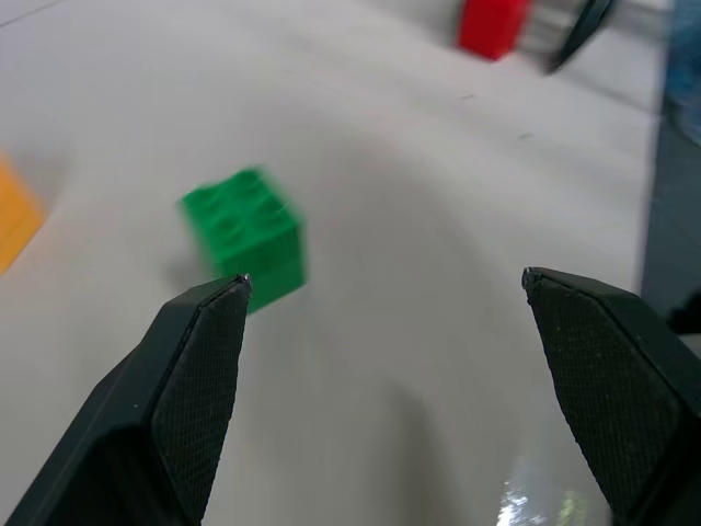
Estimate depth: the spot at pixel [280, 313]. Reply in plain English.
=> Somewhere near 6.5 inches.
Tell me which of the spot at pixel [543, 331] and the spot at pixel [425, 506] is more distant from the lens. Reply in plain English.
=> The spot at pixel [425, 506], by depth.
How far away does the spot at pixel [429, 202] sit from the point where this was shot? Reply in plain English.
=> 8.0 inches, roughly.
